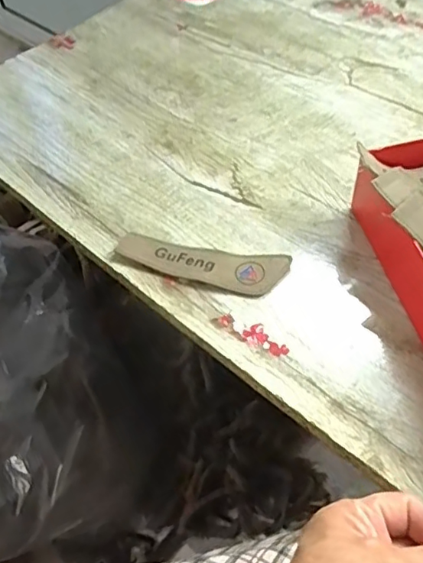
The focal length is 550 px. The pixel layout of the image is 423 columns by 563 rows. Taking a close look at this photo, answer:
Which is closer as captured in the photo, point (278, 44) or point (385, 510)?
point (385, 510)

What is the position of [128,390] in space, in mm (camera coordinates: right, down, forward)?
(-129, 171, 843)

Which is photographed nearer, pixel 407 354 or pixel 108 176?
pixel 407 354

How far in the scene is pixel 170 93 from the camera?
0.690m

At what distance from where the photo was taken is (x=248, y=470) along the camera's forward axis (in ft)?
2.785

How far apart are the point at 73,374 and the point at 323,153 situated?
457mm

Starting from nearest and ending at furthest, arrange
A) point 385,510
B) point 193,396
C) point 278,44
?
point 385,510 < point 278,44 < point 193,396

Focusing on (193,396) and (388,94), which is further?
(193,396)

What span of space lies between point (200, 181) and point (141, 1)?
414mm

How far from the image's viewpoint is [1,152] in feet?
2.085

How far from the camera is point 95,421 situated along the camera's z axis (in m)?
0.786

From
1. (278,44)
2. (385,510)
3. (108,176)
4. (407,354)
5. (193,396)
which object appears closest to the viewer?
(385,510)

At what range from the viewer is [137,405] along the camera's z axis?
0.841 m

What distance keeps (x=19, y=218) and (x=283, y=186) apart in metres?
0.787

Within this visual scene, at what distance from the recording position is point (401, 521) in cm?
27.1

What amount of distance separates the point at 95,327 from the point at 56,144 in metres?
0.319

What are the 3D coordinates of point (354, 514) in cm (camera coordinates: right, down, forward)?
(7.2, 11.7, 26.7)

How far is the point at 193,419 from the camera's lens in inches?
33.91

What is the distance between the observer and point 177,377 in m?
0.882

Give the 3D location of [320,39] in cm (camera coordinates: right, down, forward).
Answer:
(14.5, -31.9, 75.2)

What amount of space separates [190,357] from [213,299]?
17.25 inches

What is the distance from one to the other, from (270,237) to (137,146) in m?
0.203

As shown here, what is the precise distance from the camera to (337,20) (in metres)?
0.781
